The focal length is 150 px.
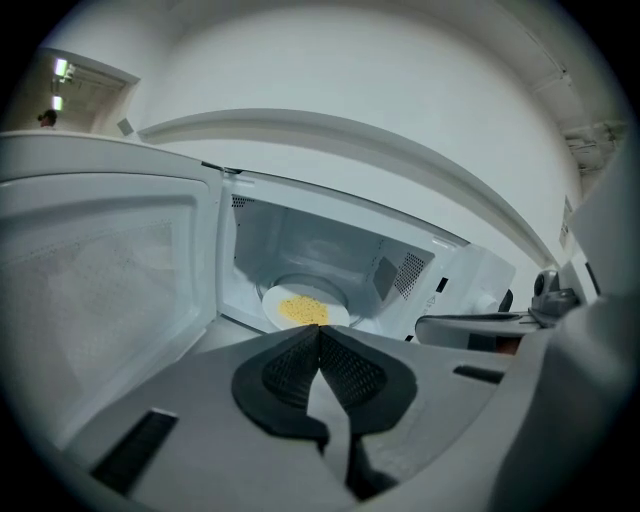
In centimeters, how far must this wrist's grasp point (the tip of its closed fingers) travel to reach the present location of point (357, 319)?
21.1

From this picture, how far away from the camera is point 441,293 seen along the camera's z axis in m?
0.178

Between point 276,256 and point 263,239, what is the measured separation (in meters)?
0.087

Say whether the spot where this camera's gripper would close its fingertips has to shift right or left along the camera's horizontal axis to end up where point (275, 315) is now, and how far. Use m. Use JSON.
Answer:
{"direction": "left", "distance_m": 0.077}

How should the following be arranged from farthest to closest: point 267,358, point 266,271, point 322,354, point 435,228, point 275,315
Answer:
point 266,271 > point 275,315 > point 435,228 > point 322,354 > point 267,358

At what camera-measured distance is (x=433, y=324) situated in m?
0.106

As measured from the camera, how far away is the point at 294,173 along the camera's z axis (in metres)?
0.158

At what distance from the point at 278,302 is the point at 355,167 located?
0.230 m

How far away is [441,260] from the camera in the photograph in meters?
0.166

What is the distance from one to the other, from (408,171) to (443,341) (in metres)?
0.171

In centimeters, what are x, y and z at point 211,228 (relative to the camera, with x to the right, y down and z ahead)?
(-13.9, -3.3, 17.0)

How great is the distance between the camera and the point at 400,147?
134 millimetres

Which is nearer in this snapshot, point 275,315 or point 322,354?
point 322,354

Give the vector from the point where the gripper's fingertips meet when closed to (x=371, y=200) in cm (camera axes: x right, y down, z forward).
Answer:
(4.9, -11.3, 4.7)

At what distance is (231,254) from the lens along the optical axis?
0.222 meters

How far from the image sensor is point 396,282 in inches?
9.95

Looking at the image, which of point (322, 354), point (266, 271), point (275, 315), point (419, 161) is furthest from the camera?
point (266, 271)

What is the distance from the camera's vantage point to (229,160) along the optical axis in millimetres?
160

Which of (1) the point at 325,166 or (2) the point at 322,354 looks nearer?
(2) the point at 322,354

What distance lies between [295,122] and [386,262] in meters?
0.308

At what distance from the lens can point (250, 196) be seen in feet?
0.573

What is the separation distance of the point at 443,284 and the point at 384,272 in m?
0.148

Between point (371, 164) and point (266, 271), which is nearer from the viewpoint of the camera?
point (371, 164)

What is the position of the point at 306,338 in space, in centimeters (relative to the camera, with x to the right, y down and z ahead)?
(-0.9, 5.6, 9.2)

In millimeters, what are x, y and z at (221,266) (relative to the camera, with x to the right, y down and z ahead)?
(-149, 19, 207)

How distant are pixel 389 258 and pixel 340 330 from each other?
0.863 feet

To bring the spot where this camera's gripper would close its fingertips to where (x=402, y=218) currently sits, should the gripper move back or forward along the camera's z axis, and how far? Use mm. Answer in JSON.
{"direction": "forward", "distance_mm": 50}
